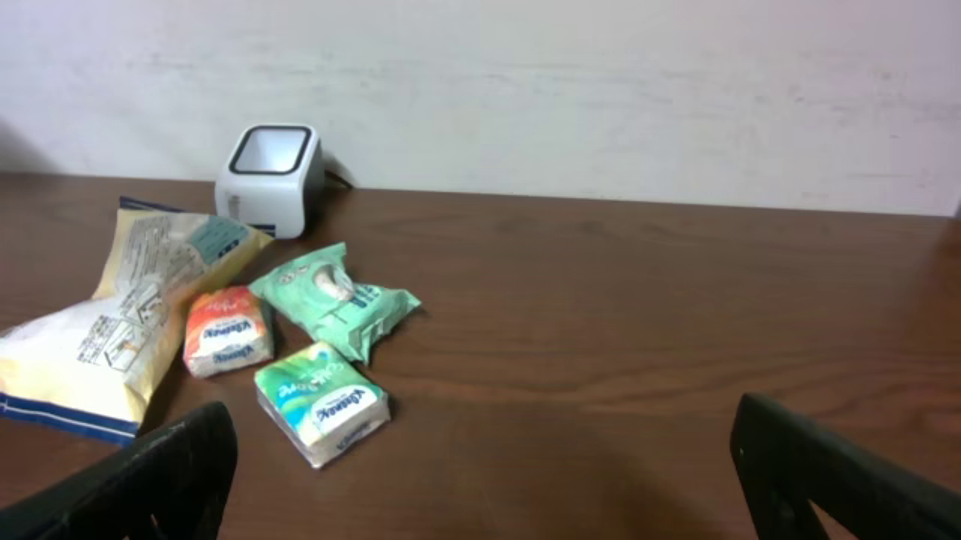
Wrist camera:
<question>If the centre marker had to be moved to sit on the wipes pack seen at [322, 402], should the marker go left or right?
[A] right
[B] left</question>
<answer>[B] left</answer>
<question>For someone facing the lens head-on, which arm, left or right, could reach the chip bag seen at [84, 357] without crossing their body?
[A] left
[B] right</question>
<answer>[B] right</answer>
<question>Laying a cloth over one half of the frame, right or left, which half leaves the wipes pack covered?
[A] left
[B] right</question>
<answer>[A] left</answer>
